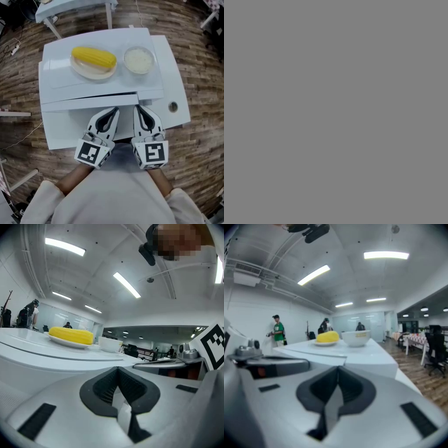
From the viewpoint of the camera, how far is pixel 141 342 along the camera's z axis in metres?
4.69

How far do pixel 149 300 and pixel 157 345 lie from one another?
3.25 m

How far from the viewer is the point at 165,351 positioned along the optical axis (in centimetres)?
380.6

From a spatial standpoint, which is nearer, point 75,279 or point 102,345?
point 102,345

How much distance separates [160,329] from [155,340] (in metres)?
0.90

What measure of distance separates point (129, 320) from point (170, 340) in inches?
131.51

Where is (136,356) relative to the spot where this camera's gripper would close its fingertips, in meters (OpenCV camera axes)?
(0.694, 0.544, 1.681)

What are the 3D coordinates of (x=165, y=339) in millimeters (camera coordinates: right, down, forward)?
(3812, 216, 3870)

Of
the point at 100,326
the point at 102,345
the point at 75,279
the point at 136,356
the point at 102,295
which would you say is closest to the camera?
the point at 102,345

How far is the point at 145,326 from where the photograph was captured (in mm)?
3069

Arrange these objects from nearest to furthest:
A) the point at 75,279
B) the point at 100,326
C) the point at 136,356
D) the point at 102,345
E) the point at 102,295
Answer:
the point at 102,345
the point at 136,356
the point at 75,279
the point at 102,295
the point at 100,326

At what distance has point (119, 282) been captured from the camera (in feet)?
8.61

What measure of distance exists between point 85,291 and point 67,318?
230.3 cm

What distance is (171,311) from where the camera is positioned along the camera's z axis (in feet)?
6.93

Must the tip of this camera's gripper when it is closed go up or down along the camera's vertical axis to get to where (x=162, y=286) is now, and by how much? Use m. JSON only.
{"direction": "up", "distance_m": 2.112}

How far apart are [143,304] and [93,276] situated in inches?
117.58

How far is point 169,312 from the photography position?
2175 mm

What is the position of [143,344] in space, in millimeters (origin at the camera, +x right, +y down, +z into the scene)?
(2303, 608, 4542)

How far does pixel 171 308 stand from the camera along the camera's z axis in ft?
6.95

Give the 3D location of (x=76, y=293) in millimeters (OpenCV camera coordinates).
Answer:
(-2425, -2861, 3767)

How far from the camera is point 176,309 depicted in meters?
1.92

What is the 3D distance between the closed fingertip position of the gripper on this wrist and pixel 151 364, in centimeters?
6.0

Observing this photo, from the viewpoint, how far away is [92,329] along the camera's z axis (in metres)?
5.52

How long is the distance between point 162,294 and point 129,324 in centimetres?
239.5

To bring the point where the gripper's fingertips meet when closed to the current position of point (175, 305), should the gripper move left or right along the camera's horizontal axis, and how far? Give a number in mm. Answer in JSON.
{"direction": "right", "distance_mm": 2697}

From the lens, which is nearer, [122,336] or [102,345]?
[102,345]

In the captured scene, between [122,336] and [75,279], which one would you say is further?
[122,336]
